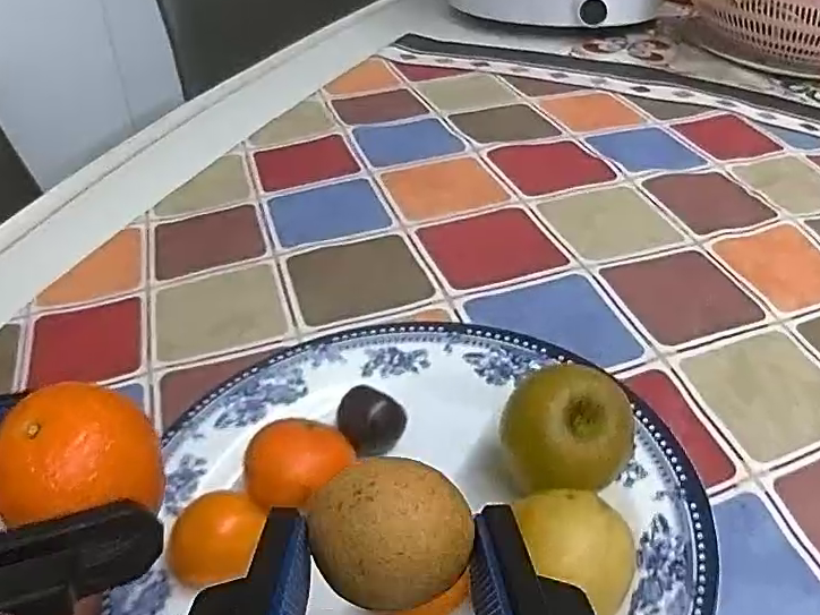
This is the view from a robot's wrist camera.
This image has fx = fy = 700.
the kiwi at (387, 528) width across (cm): 2.6
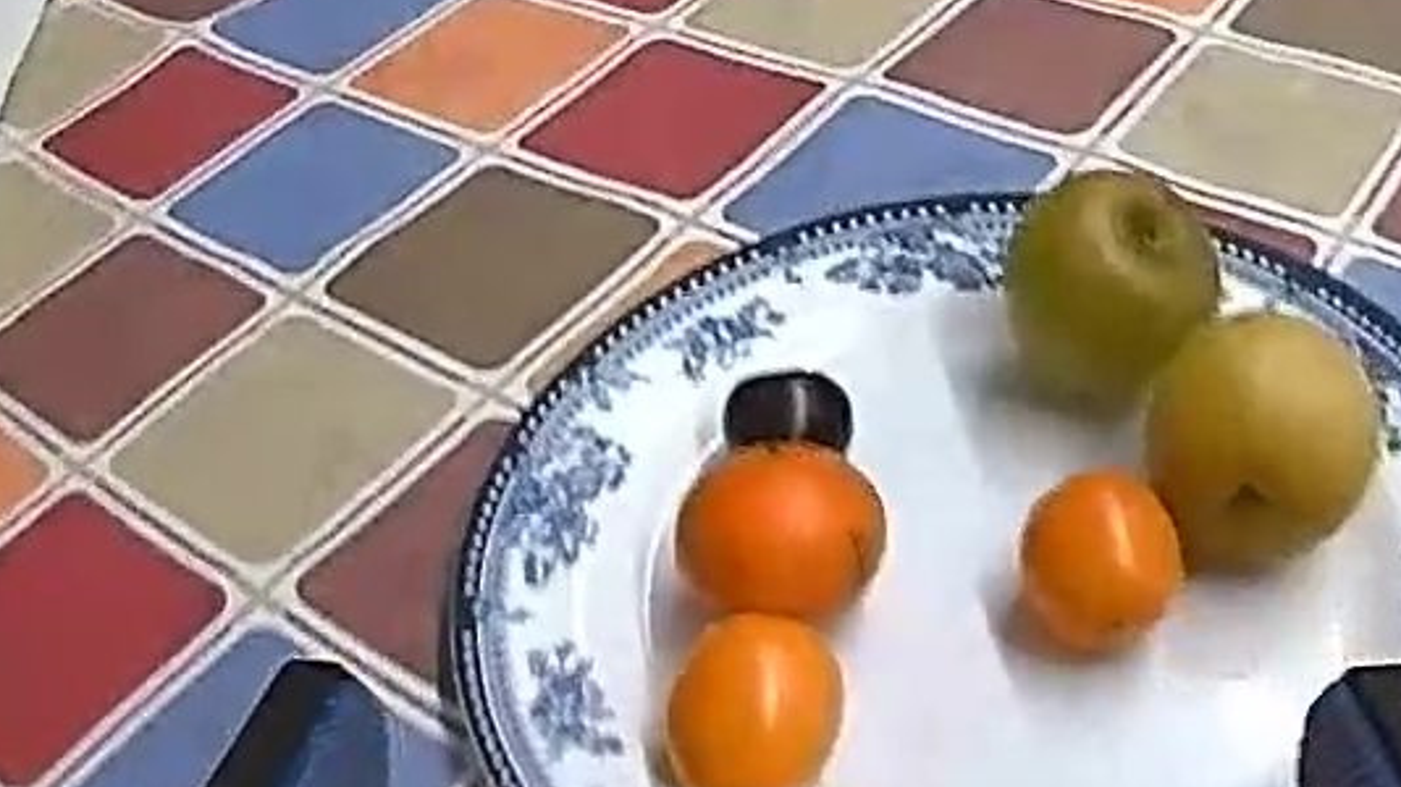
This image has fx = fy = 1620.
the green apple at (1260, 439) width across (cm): 4.6
